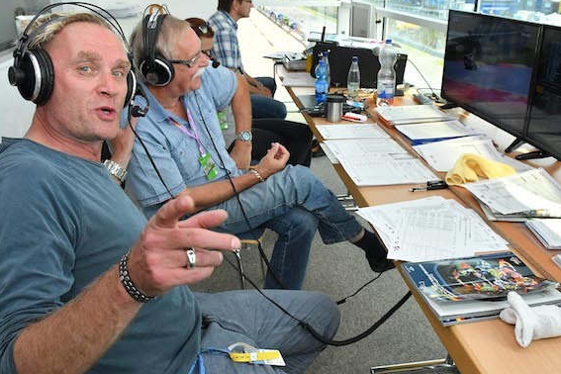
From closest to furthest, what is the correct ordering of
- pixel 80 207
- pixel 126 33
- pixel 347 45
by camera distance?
pixel 80 207
pixel 347 45
pixel 126 33

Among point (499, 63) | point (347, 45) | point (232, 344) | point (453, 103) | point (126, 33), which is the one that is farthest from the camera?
point (126, 33)

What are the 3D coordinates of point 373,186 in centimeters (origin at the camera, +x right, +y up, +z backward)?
(29, 0, -154)

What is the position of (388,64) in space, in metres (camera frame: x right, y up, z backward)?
(0.60, 0.68, -2.72)

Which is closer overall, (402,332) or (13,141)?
(13,141)

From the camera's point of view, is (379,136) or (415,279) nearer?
(415,279)

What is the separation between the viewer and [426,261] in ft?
3.64

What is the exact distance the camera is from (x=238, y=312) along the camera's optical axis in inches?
53.0

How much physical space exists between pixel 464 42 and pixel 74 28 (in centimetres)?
168

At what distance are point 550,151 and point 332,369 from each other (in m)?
1.09

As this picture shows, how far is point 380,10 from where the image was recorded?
4.06m

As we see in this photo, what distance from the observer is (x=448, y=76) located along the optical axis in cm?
228

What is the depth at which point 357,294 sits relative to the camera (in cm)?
227

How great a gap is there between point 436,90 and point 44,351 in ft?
8.62

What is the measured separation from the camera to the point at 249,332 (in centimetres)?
131

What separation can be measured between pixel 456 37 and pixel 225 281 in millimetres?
1566

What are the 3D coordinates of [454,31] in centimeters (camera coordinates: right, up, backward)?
(79, 71, -220)

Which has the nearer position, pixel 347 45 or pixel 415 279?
pixel 415 279

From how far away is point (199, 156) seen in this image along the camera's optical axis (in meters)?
1.85

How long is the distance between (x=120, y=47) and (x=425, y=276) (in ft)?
2.78

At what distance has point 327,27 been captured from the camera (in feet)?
17.8

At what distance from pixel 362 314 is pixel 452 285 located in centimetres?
118

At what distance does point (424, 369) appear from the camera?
1808 millimetres
